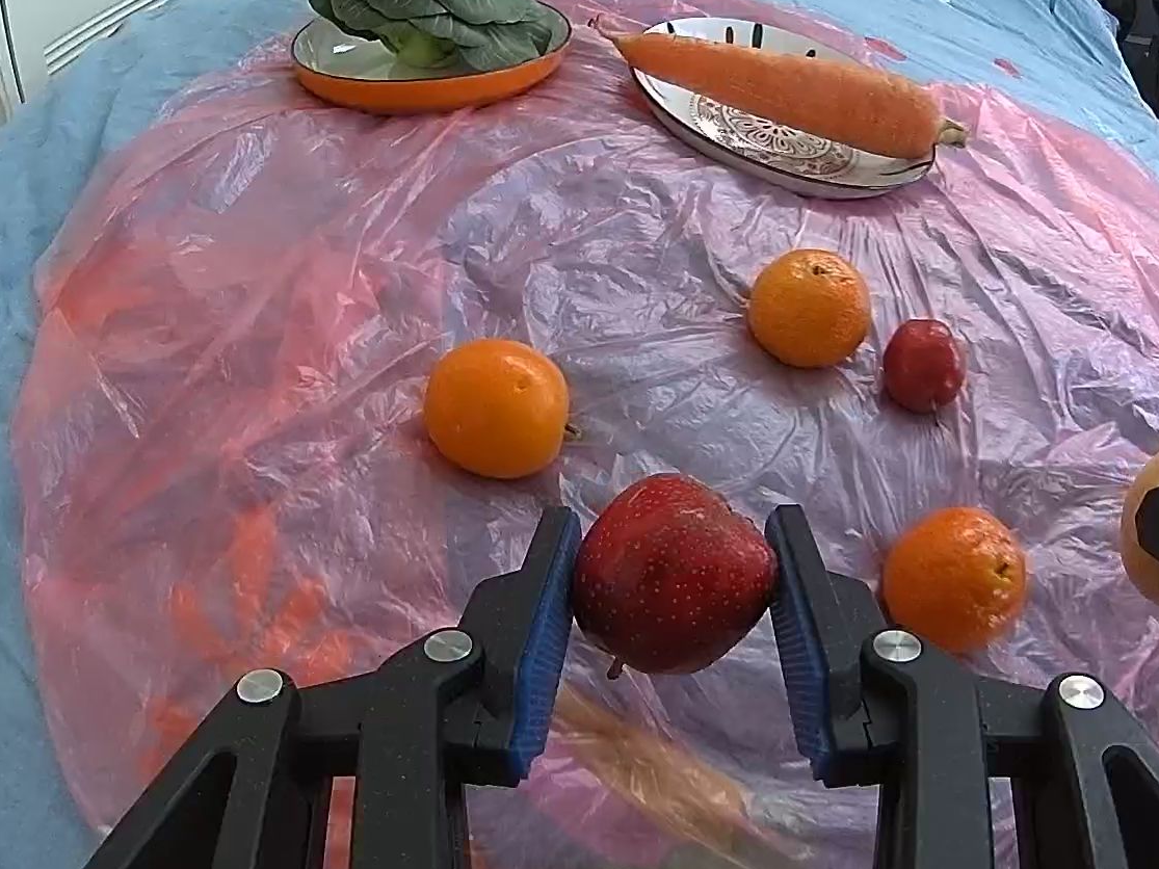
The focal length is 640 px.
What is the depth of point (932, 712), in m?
0.06
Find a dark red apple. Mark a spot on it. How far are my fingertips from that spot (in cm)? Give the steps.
Where the fingertips would meet: at (664, 527), depth ~ 13.1 cm
Dark red apple: at (672, 575), depth ~ 9.7 cm
Ahead = object depth - fingertip depth = 9.7 - 13.1 = -3.4 cm
Right of the fingertips ~ 0.1 cm
Down from the fingertips ~ -0.1 cm
Total distance = sqrt(ahead**2 + right**2 + down**2) = sqrt((-3.4)**2 + 0.1**2 + (-0.1)**2) = 3.4 cm
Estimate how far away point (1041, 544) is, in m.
0.19
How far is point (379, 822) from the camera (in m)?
0.04
